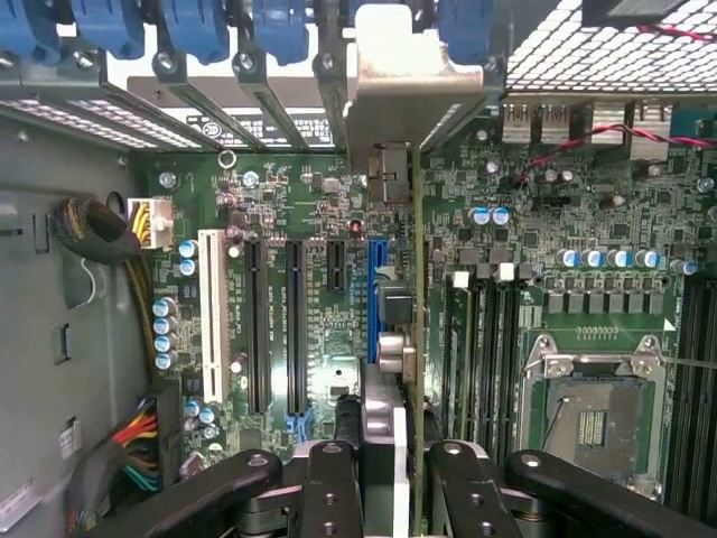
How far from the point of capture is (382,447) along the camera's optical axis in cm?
10.9

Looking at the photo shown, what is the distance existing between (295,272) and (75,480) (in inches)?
4.85

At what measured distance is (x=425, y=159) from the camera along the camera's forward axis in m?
0.22

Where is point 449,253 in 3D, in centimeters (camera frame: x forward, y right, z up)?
(22.4, 4.7, 1.0)

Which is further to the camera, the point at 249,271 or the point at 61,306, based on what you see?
the point at 249,271

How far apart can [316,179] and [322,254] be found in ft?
0.12

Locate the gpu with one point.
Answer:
[417, 281]

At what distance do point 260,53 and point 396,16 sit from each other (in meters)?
0.04

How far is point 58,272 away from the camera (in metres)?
0.17

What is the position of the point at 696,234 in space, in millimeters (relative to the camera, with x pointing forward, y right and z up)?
(224, 174, 20)

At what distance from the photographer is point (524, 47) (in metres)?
0.14

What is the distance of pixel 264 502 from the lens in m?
0.09

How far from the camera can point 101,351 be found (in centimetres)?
19.4

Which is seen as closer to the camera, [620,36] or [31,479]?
[620,36]

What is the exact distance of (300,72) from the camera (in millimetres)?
112

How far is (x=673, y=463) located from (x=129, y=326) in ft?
0.96

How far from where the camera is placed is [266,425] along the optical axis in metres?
0.23

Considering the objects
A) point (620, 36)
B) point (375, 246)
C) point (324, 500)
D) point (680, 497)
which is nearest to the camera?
point (324, 500)
